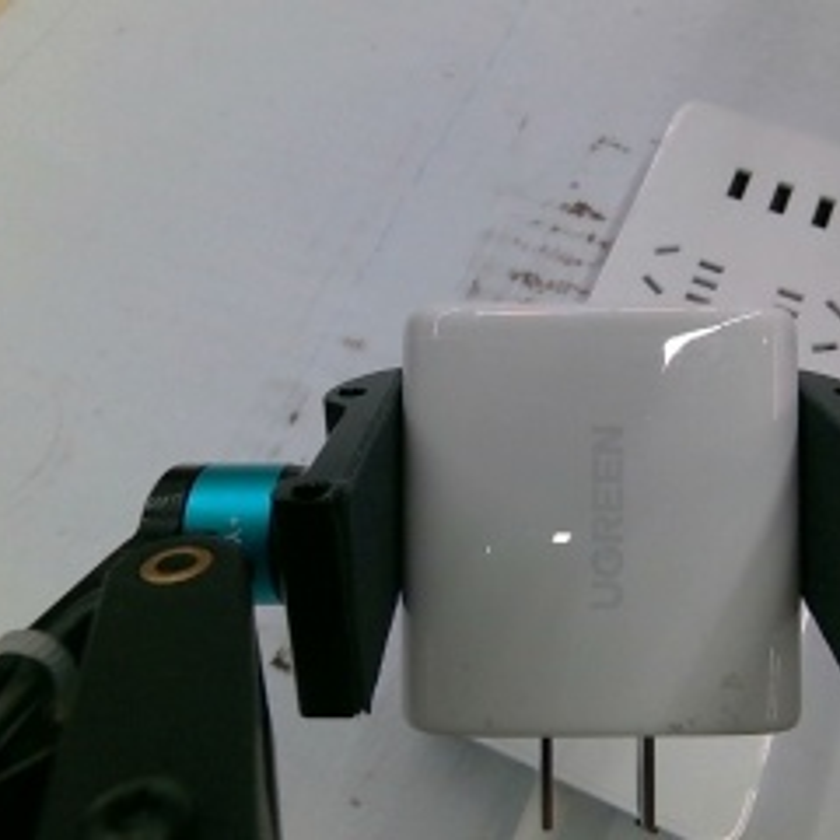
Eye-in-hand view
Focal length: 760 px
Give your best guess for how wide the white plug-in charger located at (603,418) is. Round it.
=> 2 inches
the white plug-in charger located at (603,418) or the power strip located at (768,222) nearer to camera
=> the white plug-in charger
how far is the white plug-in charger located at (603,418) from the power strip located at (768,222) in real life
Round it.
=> 7 inches
